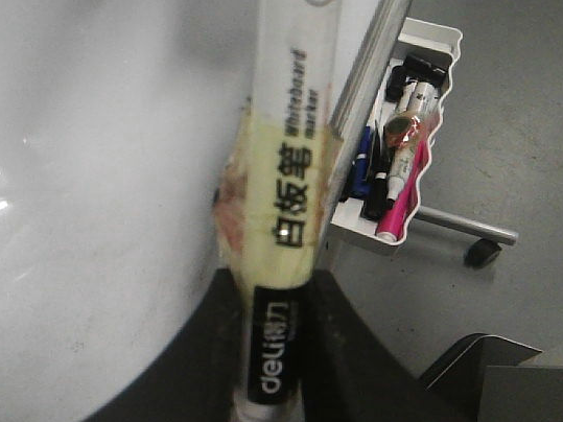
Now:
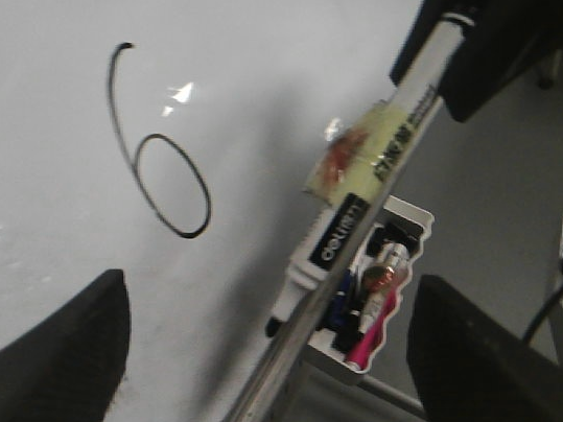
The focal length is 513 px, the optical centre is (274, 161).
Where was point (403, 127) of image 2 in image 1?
moved
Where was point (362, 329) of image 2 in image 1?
[392, 195]
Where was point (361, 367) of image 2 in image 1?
[397, 236]
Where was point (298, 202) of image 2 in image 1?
hidden
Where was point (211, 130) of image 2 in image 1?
[93, 14]
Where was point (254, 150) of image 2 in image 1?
[178, 29]
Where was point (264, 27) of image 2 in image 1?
out of view
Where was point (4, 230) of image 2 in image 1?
out of view
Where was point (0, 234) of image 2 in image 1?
out of view
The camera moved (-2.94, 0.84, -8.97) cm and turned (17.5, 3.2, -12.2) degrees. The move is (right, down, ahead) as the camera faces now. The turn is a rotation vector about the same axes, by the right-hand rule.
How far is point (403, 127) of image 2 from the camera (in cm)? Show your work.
In image 1: it moved, so can't triangulate
Depth ≈ 18.9 cm
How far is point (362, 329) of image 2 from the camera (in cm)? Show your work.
In image 1: (392, 195)
Lens distortion: small
Without the rotation = (392, 195) rotated by (-17.5, -3.2, 12.2) degrees = (342, 382)
Shift in y = 382 - 329 = 53 px
Pixels from centre = 382 - 161 = 221 px
Depth = (focal length × move down - pixels from centre × move ahead) / shift = (513 × 0.84 - 221 × (-8.97)) / 53 = (430.92 - (-1982.37)) / 53 = 2413.29 / 53 = 45.5 cm
